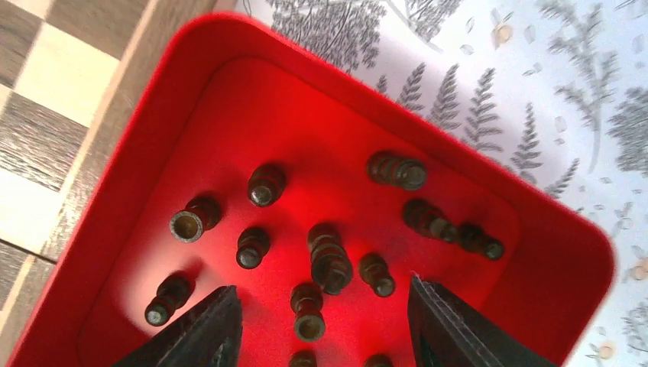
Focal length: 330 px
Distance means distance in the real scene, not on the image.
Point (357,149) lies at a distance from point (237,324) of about 101 mm.
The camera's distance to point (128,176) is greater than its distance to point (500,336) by 59 mm.
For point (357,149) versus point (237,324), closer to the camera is point (237,324).
